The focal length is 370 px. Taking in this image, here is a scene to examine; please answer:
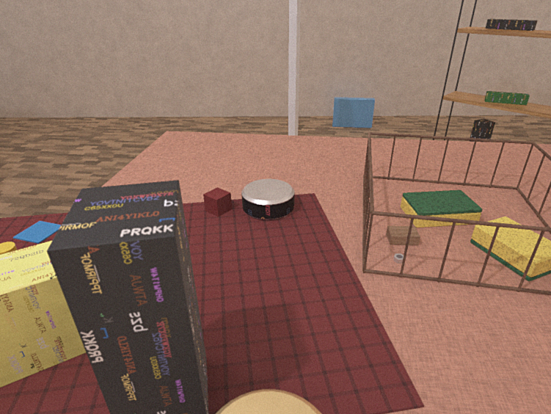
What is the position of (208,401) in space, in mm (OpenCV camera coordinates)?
(-58, 169, 324)

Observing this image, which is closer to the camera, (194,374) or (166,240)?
(166,240)

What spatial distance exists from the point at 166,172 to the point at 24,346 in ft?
1.495

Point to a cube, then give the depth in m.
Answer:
[217, 202], 0.577 m

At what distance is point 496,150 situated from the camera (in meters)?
0.830

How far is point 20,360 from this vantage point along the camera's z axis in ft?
1.102

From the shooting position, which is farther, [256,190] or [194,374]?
[256,190]

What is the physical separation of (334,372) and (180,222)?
0.212m

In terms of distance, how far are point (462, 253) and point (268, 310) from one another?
28.4 centimetres

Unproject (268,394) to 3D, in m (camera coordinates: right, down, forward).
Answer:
(-0.004, 0.108, 0.213)

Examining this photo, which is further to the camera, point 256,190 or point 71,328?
point 256,190

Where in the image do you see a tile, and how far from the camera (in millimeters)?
(38, 232), 552 millimeters

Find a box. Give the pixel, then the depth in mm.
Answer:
[136, 301], 221 mm

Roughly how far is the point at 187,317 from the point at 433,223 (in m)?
0.439

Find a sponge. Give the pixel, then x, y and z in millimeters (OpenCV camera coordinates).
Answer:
[519,249], at (305, 53, 461)

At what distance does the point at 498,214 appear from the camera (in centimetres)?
59.2

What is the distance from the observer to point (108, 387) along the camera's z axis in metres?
0.252

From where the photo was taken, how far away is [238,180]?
710 millimetres

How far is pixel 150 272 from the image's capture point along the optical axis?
8.38 inches

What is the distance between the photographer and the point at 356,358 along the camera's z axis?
35.9 cm

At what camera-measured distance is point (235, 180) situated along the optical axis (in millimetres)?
707
